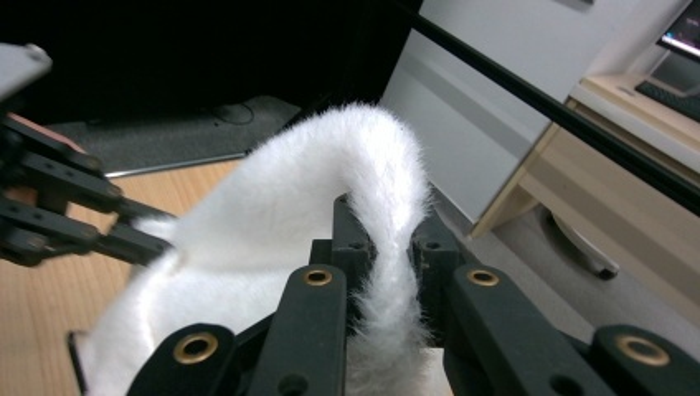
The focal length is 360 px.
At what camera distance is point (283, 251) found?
17.6cm

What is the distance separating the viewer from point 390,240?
0.296ft

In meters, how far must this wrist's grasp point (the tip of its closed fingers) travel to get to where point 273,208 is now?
0.07

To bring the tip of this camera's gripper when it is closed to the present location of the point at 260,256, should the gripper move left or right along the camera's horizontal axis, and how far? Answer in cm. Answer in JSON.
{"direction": "left", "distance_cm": 5.4}

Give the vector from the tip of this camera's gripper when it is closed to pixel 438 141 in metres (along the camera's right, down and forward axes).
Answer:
(0.368, -0.247, 1.411)

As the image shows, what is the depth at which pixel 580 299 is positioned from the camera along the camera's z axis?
56.56 inches

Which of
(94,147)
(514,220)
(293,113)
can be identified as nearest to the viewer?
(94,147)

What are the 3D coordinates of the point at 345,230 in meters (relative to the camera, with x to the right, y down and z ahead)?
(-0.001, 0.008, 0.094)

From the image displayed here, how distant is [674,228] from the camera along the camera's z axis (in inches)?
40.04

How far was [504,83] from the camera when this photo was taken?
96.3cm

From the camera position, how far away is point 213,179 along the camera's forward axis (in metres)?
0.51

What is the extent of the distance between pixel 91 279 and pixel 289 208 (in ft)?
1.03

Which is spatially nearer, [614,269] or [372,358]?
[372,358]

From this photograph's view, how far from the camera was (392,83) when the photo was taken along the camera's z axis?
163.5 centimetres

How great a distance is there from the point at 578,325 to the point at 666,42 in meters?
1.04

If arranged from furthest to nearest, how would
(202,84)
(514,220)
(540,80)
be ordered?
1. (514,220)
2. (202,84)
3. (540,80)

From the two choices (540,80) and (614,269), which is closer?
(540,80)

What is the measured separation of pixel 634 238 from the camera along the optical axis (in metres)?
1.09

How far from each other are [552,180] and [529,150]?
5.07 inches

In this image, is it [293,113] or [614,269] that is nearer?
[614,269]

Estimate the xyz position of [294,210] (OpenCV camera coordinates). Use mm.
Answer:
(-25, 6, 168)

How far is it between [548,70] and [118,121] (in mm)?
1595

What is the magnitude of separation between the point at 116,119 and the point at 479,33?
1.44 meters

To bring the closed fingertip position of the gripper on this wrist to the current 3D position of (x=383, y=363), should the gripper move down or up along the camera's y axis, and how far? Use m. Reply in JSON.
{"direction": "down", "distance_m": 0.031}

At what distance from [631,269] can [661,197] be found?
24.7cm

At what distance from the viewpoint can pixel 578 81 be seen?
1.08 m

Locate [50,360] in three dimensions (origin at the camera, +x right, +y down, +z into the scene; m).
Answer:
(-0.253, 0.138, 0.302)
